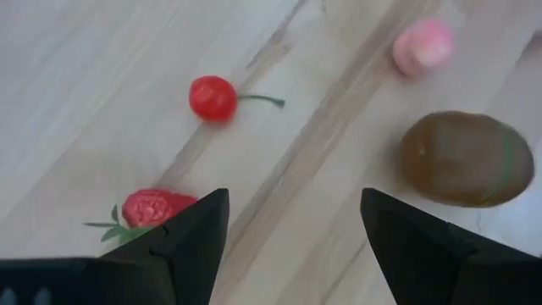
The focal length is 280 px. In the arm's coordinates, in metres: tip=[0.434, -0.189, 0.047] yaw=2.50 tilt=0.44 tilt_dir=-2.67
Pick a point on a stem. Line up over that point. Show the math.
Stem: pixel (262, 97)
Going straight down, the gripper lands at: (273, 192)
Error right in the picture: about -0.006 m
Error up in the picture: about 0.054 m
Picture right, in the arm's axes = (cos(yaw), sin(yaw)) = (cos(2.50), sin(2.50)) = (-0.801, 0.598)
Picture up, in the arm's axes = (-sin(yaw), cos(yaw)) = (-0.598, -0.801)
Move = error right * picture right + error up * picture up = -0.006 * (-0.801, 0.598) + 0.054 * (-0.598, -0.801) = (-0.027, -0.047) m
Target = tip + move = (0.434, -0.189) + (-0.027, -0.047) = (0.407, -0.236) m
Distance to move = sqrt((-0.027)^2 + (-0.047)^2) = 0.054 m
Already lined up (within 0.02 m)? 0.054 >= 0.02, so no
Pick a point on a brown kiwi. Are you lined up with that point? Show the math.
Brown kiwi: pixel (466, 158)
Going straight down, the gripper lands at: (273, 192)
Error right in the picture: about 0.088 m
Error up in the picture: about 0.018 m
Picture right, in the arm's axes = (cos(yaw), sin(yaw)) = (cos(2.50), sin(2.50)) = (-0.801, 0.598)
Picture up, in the arm's axes = (-sin(yaw), cos(yaw)) = (-0.598, -0.801)
Move = error right * picture right + error up * picture up = 0.088 * (-0.801, 0.598) + 0.018 * (-0.598, -0.801) = (-0.081, 0.038) m
Target = tip + move = (0.434, -0.189) + (-0.081, 0.038) = (0.353, -0.151) m
Distance to move = sqrt((-0.081)^2 + 0.038^2) = 0.089 m
Lined up (within 0.02 m)? 0.089 >= 0.02, so no
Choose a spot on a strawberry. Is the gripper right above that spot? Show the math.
Strawberry: pixel (152, 207)
Going straight down, the gripper lands at: (273, 192)
Error right in the picture: about -0.061 m
Error up in the picture: about -0.004 m
Picture right, in the arm's axes = (cos(yaw), sin(yaw)) = (cos(2.50), sin(2.50)) = (-0.801, 0.598)
Picture up, in the arm's axes = (-sin(yaw), cos(yaw)) = (-0.598, -0.801)
Move = error right * picture right + error up * picture up = -0.061 * (-0.801, 0.598) + (-0.004) * (-0.598, -0.801) = (0.051, -0.033) m
Target = tip + move = (0.434, -0.189) + (0.051, -0.033) = (0.485, -0.222) m
Distance to move = sqrt(0.051^2 + (-0.033)^2) = 0.061 m
Lined up (within 0.02 m)? 0.061 >= 0.02, so no
